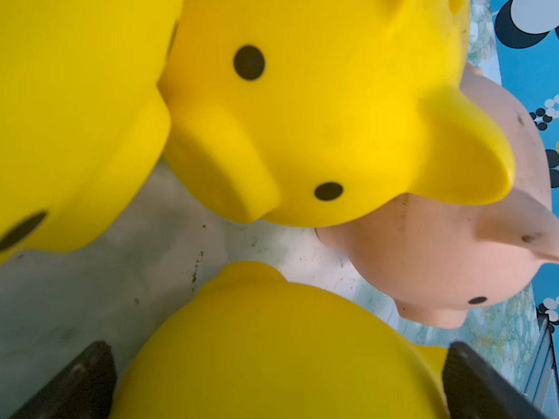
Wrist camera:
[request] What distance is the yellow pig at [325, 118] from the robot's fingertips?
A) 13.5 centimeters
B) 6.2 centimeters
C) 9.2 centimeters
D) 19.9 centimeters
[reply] B
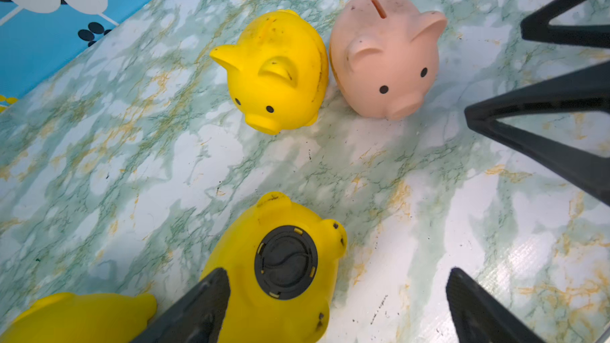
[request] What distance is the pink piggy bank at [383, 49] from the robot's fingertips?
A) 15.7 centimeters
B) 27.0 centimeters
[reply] A
